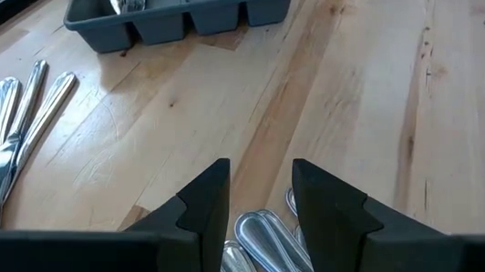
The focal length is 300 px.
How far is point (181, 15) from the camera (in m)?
0.293
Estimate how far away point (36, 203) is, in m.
0.213
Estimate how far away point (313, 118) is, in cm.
24.3
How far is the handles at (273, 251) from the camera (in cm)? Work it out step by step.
Real size ~ 2.7 cm
Edge pixels: (259, 264), (293, 235)
Size in pixels = sqrt((293 - 259)**2 + (264 - 235)**2) = 45 px
Depth = focal length * real size / size in pixels = 300 * 2.7 / 45 = 18.0 cm
